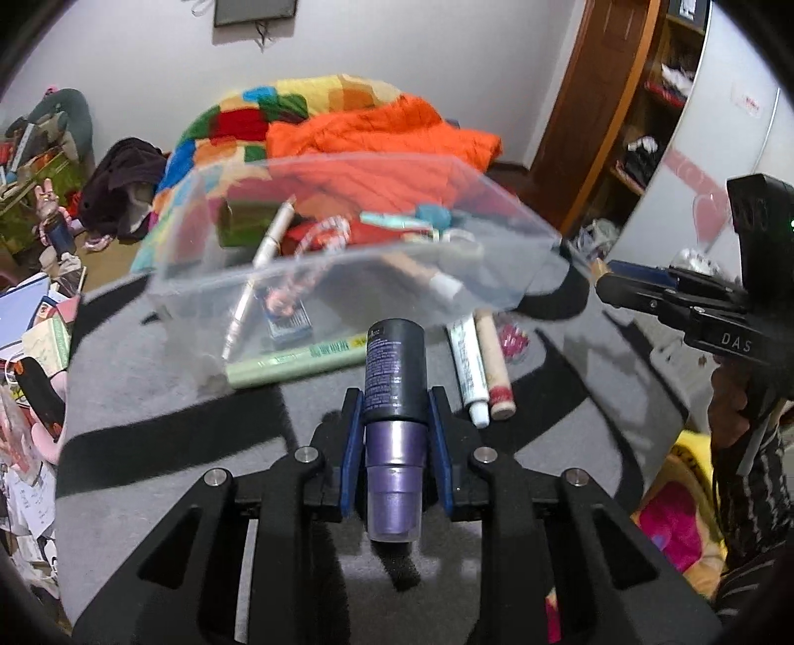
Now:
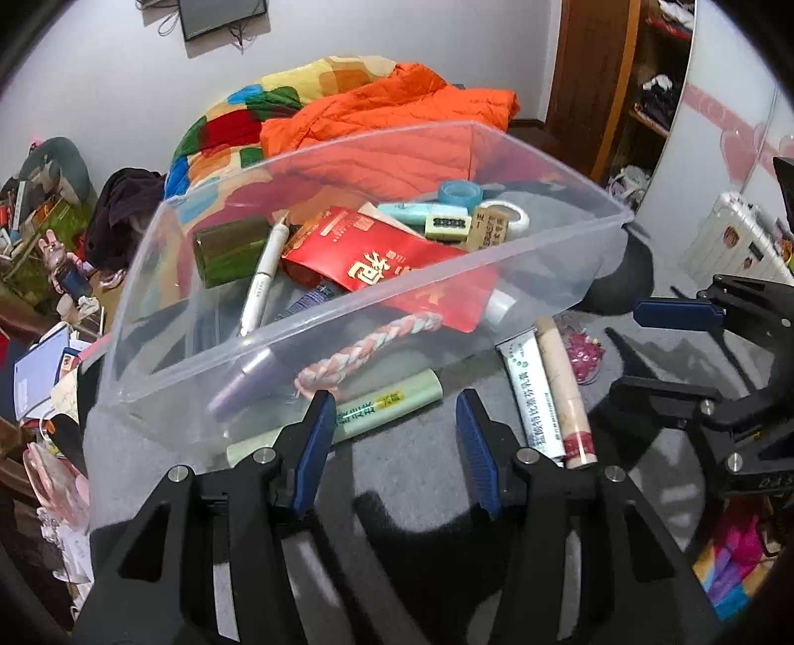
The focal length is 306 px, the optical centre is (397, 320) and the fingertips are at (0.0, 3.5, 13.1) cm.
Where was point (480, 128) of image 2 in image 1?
[459, 165]
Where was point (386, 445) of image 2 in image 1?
[353, 379]
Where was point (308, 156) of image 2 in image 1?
[308, 164]
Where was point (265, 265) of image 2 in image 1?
[274, 232]
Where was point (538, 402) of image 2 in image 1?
[470, 360]
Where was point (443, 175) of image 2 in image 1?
[421, 200]
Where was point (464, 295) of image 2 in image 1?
[423, 272]
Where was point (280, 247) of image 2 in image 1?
[287, 223]
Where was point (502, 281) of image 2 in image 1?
[451, 268]
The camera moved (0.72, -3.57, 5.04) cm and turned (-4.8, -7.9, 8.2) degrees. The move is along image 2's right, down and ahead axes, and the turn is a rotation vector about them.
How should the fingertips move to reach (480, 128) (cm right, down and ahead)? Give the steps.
Match in image 1: (459, 165)
Lens distortion: too large to triangulate
Depth by eye: about 20.7 cm
Right of the camera: about 6.7 cm
Down from the camera: about -15.6 cm
From the fingertips = (right, down, depth) - fingertips = (6.7, -15.6, 20.7) - (0.0, 3.5, 13.1) = (6.7, -19.1, 7.6) cm
Between the fingers? no
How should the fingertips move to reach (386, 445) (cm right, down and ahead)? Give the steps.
Match in image 1: (353, 379)
Lens distortion: small
Without the rotation = (353, 379) rotated by (4.8, 7.9, -8.2) degrees = (403, 355)
Shift in y = 355 - 445 = -90 px
Pixels from centre = 355 - 320 = 35 px
Depth = (focal length * move down - pixels from centre * move ahead) / shift = (306 * (-3.57) - 35 * 5.04) / (-90) = (-1092.42 - 176.4) / (-90) = -1268.82 / (-90) = 14.1 cm
Right of the camera: about -0.5 cm
Down from the camera: about 6.2 cm
From the fingertips = (right, down, depth) - fingertips = (-0.5, 6.2, 14.1) - (0.0, 3.5, 13.1) = (-0.5, 2.7, 1.0) cm
Between the fingers? no
